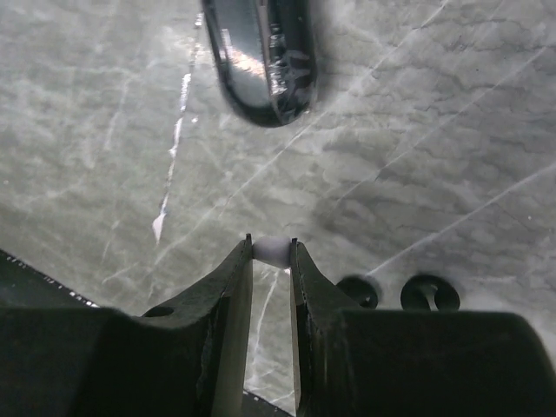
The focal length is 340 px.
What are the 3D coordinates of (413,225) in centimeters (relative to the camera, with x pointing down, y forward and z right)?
(0.9, 15.9, 6.0)

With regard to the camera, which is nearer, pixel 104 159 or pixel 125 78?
pixel 125 78

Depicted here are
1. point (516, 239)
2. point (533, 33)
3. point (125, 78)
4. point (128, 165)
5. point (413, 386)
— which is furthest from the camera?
point (128, 165)

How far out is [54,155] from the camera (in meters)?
0.213

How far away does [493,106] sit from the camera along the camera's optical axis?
0.415ft

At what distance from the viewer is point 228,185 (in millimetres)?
182

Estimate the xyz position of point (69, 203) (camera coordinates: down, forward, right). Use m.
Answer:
(-0.002, 0.231, -0.147)

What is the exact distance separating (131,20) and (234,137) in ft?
0.230

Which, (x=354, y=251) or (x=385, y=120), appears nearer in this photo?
(x=385, y=120)

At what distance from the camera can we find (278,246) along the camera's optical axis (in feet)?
0.439

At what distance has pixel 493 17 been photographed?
4.51 inches

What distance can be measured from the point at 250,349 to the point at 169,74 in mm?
135

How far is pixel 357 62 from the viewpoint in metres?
0.134

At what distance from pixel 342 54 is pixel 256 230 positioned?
10.0 centimetres

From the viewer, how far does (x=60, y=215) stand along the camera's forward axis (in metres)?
0.241

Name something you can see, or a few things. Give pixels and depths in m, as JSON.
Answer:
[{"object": "tiny white earbud", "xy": [274, 248], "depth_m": 0.133}]

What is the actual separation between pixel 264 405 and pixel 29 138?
24.4 centimetres

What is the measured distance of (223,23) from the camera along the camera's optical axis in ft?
0.394
